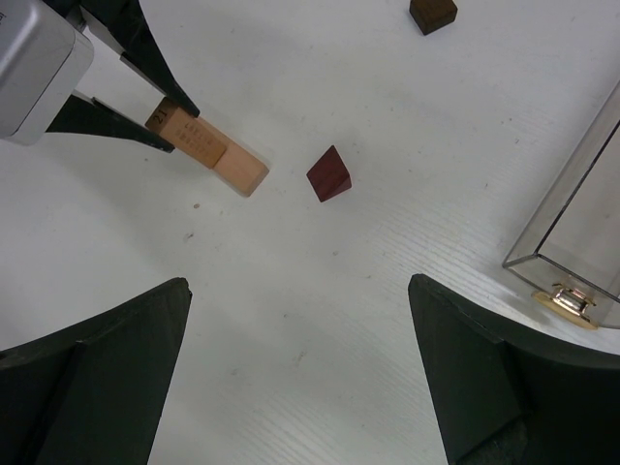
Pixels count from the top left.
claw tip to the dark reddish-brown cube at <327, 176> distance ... 0.171 metres.
